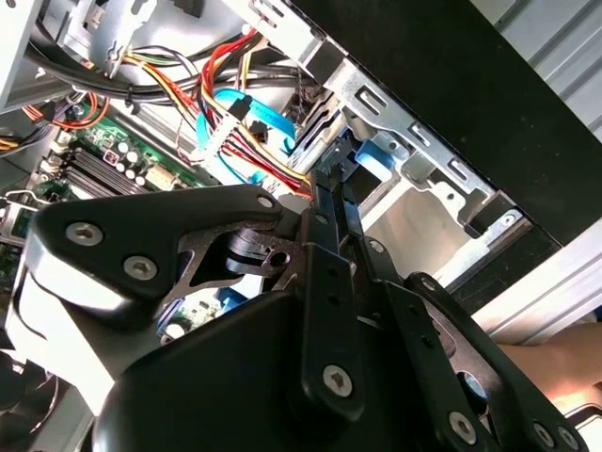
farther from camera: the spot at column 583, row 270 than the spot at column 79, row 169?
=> yes
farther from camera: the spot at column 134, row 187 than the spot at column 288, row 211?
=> yes
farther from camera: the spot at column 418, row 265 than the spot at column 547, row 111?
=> yes
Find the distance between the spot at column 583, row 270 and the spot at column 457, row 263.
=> 29.1 cm
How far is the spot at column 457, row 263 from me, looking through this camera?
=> 16.8 cm
